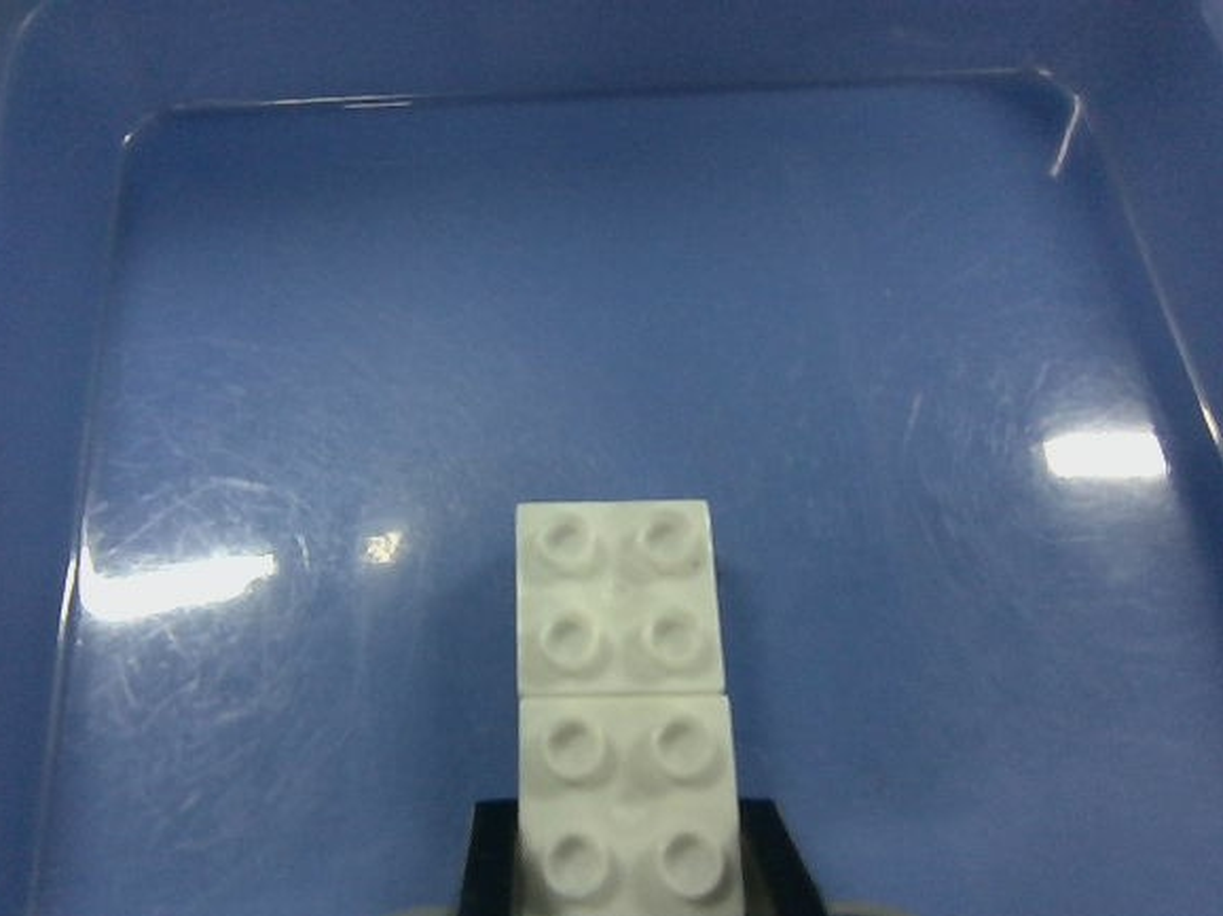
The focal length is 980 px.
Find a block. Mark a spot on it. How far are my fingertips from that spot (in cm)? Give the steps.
Where the fingertips would meet: pixel (624, 862), depth ≈ 16.0 cm
Block: pixel (616, 587), depth ≈ 15.6 cm
Forward = object depth - fingertip depth = 15.6 - 16.0 = -0.4 cm
Right of the fingertips ≈ -0.2 cm
Down from the fingertips ≈ -4.5 cm
Straight-line distance = sqrt(forward^2 + right^2 + down^2) = sqrt((-0.4)^2 + (-0.2)^2 + (-4.5)^2) = 4.5 cm
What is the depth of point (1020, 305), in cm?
20.3
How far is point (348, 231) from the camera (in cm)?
20.9
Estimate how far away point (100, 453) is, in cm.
18.7
